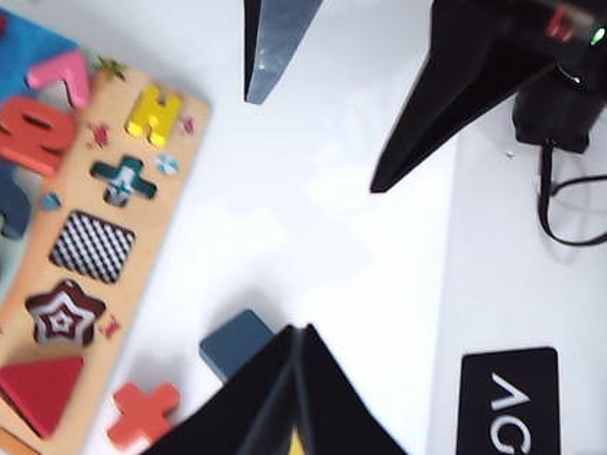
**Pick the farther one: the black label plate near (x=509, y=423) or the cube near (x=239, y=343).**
The black label plate.

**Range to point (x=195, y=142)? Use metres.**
About 0.555 metres.

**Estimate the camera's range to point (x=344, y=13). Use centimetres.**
About 69.1 centimetres.

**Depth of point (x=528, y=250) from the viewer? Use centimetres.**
About 61.3 centimetres.

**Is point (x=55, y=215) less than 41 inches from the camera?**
Yes.

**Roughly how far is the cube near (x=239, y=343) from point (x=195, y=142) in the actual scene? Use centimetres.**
About 19.3 centimetres.

